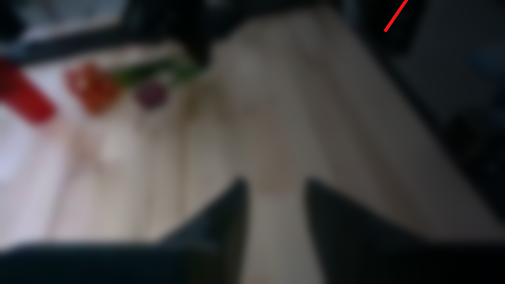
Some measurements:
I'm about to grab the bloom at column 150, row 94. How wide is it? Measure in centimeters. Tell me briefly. 5.3 cm
